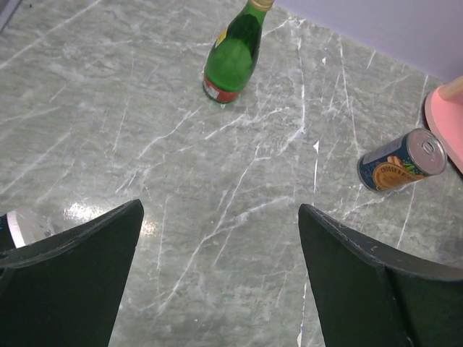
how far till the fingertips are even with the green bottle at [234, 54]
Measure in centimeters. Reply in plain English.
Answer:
Along where the gripper points, the separation between its tips and the green bottle at [234, 54] is 27.2 centimeters.
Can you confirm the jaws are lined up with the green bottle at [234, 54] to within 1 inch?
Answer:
no
